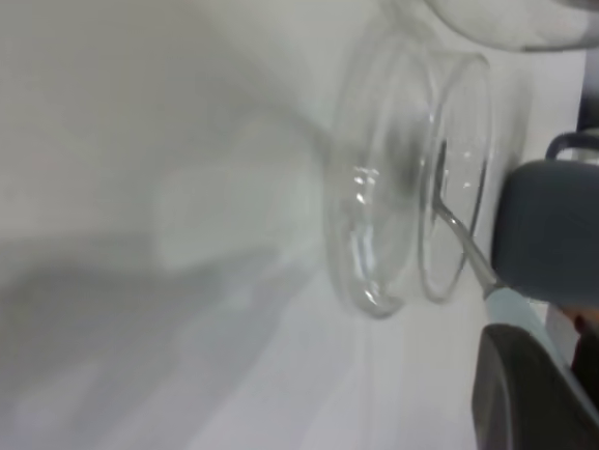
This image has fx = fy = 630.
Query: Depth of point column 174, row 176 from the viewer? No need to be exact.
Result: 11 cm
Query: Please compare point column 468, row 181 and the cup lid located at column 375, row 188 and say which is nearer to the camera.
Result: The cup lid located at column 375, row 188
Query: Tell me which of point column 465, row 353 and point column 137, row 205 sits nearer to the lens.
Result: Point column 137, row 205
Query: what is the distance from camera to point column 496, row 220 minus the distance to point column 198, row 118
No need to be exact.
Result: 29 cm
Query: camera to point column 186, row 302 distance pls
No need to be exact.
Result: 12 cm
